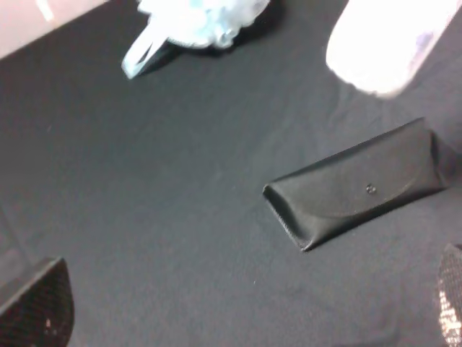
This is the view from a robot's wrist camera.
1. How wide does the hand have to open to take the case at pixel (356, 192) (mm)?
about 70 millimetres
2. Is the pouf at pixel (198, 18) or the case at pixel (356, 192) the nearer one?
the case
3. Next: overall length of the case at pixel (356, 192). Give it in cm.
about 18.1 centimetres
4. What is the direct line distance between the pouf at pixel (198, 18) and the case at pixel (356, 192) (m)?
about 0.254 metres
